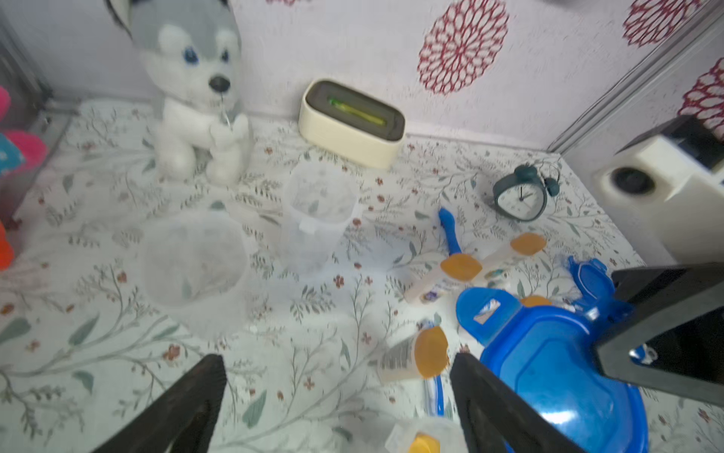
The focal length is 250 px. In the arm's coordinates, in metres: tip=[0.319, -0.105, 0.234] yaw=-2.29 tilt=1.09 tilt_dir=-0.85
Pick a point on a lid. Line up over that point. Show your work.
Lid: pixel (539, 357)
Spot straight below the gripper: (293, 397)
Error right in the picture ≈ 0.108 m
Error up in the picture ≈ 0.008 m
Picture right, in the arm's axes = (cos(yaw), sin(yaw)) = (cos(-2.29), sin(-2.29)) = (-0.659, -0.752)
Picture up, in the arm's axes = (-sin(yaw), cos(yaw)) = (0.752, -0.659)
Move = error right × picture right + error up × picture up = 0.108 × (-0.659, -0.752) + 0.008 × (0.752, -0.659) = (-0.065, -0.086) m
New position = tip + move = (0.319, -0.105) + (-0.065, -0.086) = (0.254, -0.191) m
Length of the move = √((-0.065)² + (-0.086)²) = 0.108 m
Lined up before moving (within 0.02 m)? 0.108 ≥ 0.02, so no
